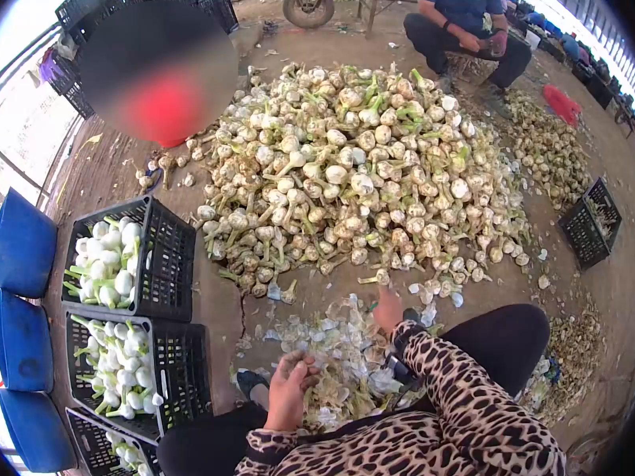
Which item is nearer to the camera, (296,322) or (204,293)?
(204,293)

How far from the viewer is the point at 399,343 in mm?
429

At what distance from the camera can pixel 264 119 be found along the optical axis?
0.61 meters

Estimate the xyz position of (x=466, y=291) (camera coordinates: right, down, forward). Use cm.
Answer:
(49.7, 17.8, 69.0)

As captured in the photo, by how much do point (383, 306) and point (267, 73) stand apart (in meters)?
1.25

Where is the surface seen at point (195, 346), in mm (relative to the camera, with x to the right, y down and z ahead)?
(-292, 264, 495)

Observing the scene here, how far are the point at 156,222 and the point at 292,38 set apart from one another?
1.53 metres

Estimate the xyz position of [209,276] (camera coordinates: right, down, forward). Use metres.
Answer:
(-0.294, 0.106, 0.617)

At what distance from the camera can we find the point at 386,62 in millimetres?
1019

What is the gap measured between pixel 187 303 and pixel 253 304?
8.07 inches

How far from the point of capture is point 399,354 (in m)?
0.43

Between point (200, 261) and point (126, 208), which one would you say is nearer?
point (126, 208)

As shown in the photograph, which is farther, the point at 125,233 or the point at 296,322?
the point at 296,322

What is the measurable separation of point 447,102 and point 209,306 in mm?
939

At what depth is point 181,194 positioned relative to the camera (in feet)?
2.32

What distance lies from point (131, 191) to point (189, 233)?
38.5cm

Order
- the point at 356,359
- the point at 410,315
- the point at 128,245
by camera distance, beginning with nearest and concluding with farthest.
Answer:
the point at 128,245, the point at 356,359, the point at 410,315

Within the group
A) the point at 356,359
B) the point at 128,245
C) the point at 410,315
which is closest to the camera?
the point at 128,245

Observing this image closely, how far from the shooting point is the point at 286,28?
4.444 feet

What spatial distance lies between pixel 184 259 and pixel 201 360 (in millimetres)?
277

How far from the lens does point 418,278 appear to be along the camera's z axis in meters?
0.70

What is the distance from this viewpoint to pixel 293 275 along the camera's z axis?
72.2 cm

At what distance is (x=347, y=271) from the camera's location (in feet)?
2.37
